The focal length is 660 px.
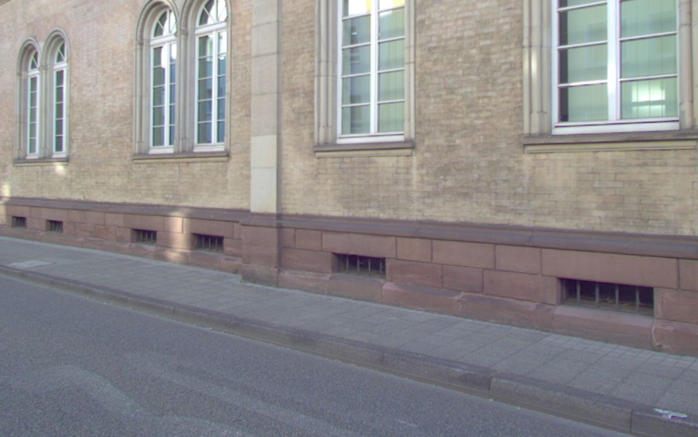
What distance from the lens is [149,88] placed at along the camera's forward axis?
461 inches

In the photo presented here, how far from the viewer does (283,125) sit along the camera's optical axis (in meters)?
8.73

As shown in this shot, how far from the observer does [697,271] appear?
18.2ft

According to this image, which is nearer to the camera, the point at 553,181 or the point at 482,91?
the point at 553,181

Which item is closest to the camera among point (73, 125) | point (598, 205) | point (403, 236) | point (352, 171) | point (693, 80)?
point (693, 80)

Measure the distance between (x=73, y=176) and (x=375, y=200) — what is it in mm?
8157

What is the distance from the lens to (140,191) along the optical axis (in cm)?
1166

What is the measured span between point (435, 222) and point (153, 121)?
21.8 ft

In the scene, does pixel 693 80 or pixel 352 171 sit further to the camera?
pixel 352 171

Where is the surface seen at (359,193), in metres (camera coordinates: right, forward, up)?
(0.13, 7.95, 0.30)

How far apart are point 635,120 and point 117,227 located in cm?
918

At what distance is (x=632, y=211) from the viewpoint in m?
5.93

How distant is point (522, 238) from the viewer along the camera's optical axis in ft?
21.4

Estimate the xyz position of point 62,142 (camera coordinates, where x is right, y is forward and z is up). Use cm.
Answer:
(-628, 1403, 159)

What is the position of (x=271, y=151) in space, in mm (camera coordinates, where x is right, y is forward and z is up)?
(-1050, 8805, 873)

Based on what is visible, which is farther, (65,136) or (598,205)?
(65,136)

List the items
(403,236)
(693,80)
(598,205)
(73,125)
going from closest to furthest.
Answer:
(693,80), (598,205), (403,236), (73,125)

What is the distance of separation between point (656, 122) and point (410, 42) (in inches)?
127

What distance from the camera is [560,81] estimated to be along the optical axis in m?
6.49

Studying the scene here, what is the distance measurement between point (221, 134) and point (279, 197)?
8.15ft

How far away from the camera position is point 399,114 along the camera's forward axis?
328 inches

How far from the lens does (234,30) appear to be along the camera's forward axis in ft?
32.2

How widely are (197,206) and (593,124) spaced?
639 centimetres
